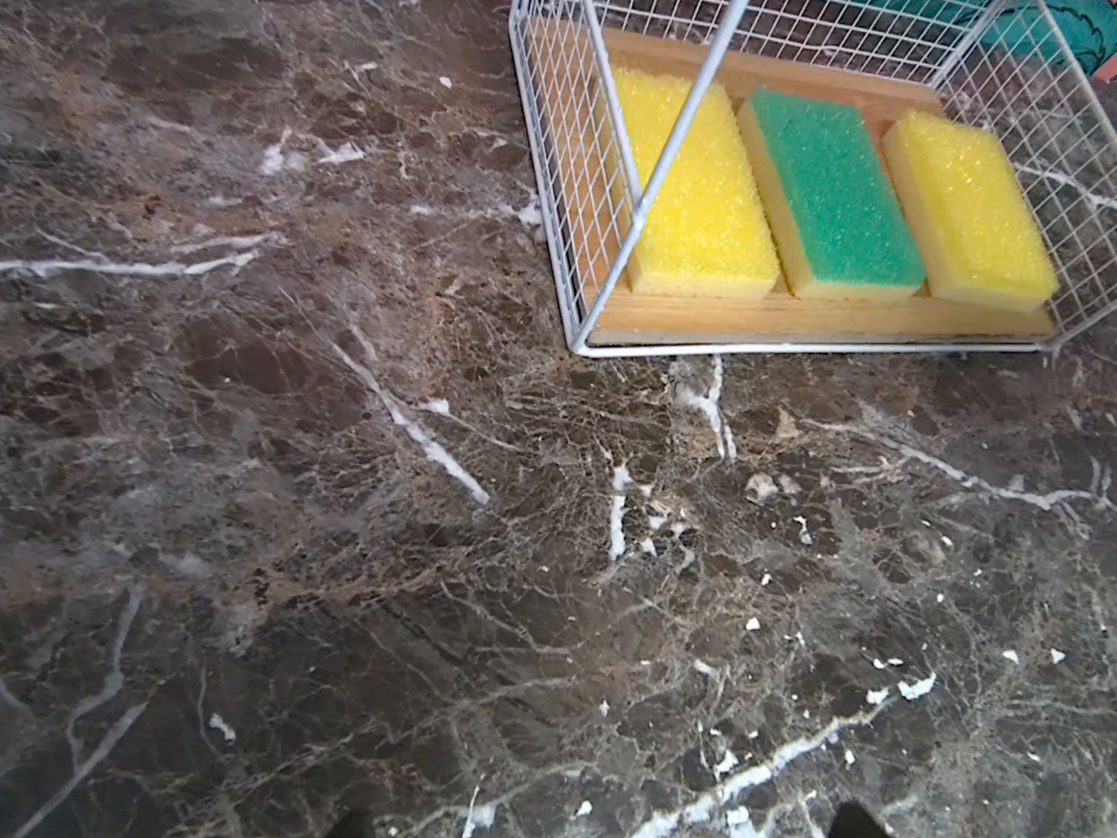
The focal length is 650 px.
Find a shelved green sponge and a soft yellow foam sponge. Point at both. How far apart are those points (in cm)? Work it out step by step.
Shelved green sponge: at (830, 197), depth ≈ 33.4 cm
Soft yellow foam sponge: at (970, 218), depth ≈ 36.2 cm
Gap across the image ≈ 8.9 cm
Depth gap = 36.2 - 33.4 = 2.8 cm
Distance = √(gap across the image² + depth gap²) = √(8.9² + 2.8²) = 9.3 cm
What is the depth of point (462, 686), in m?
0.220
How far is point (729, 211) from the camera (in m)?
0.306
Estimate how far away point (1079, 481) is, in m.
0.358
